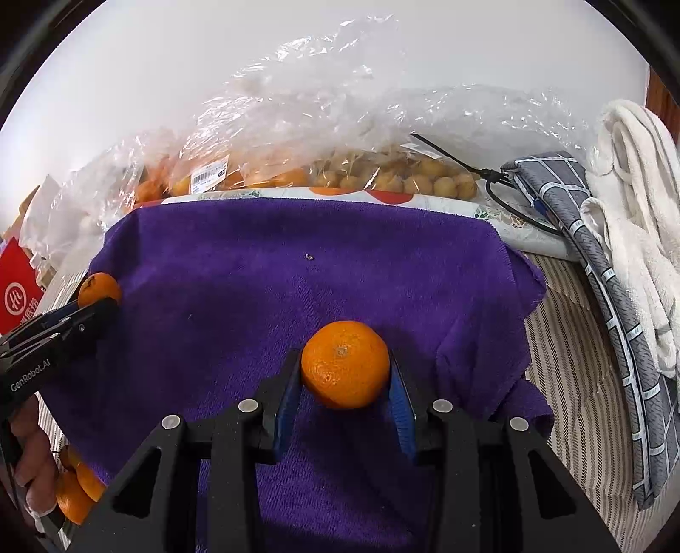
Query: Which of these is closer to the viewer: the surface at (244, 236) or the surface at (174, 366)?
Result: The surface at (174, 366)
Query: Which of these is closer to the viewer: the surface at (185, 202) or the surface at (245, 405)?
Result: The surface at (245, 405)
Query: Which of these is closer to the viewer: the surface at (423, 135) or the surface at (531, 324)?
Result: The surface at (531, 324)
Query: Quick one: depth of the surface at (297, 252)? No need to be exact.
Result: 0.18m
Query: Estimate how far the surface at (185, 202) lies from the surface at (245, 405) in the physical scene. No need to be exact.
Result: 0.20m
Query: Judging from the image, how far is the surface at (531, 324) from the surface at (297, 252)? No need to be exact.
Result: 0.17m
